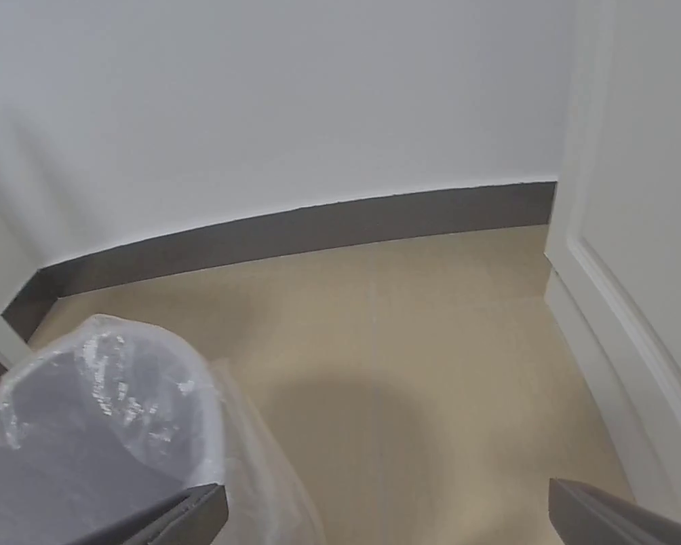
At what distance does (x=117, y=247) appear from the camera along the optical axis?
0.693 metres

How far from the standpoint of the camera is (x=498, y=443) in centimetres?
32.8

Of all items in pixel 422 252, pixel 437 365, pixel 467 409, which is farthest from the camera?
pixel 422 252

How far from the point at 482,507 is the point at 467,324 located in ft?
0.831

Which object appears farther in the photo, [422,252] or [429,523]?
[422,252]

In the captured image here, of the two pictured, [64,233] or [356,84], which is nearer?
[356,84]

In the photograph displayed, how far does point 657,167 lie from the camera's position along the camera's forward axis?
19.4cm

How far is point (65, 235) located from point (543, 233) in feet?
3.271

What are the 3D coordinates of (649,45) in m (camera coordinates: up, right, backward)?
(0.173, 0.213, -0.171)

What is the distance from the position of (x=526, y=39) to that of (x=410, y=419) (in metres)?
0.565

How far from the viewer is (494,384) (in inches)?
15.29

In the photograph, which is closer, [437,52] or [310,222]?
[437,52]

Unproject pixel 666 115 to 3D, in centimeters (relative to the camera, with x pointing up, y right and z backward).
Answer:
(11.9, 22.1, -17.4)

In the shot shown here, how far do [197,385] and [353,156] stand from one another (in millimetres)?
486

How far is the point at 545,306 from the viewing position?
1.529ft

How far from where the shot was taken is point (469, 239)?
2.054ft

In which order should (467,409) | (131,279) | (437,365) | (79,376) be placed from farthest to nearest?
(131,279)
(437,365)
(467,409)
(79,376)

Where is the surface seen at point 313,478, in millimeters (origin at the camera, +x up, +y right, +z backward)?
(-223, -34, -345)

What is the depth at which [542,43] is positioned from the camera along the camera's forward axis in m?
0.435

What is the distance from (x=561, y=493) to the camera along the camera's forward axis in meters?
0.072

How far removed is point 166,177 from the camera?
607mm

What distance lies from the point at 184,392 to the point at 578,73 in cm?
42.0
